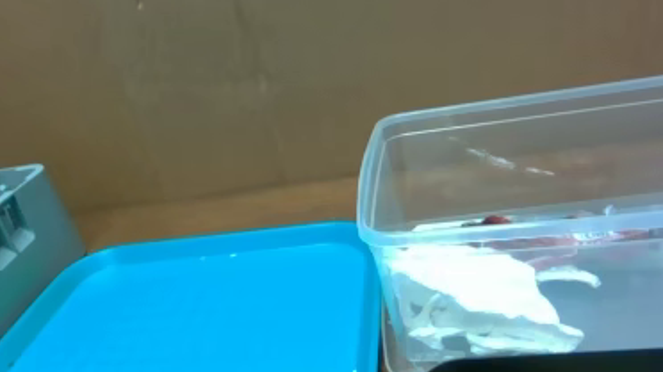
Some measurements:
sensor-to-spot at pixel <642, 239> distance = 29 centimetres
depth to the spot at pixel <171, 216> = 63 centimetres
camera-to-spot at pixel <275, 241> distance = 51 centimetres
camera depth of the spot at pixel <396, 203> = 47 centimetres
depth at the spot at pixel <50, 171> = 66 centimetres
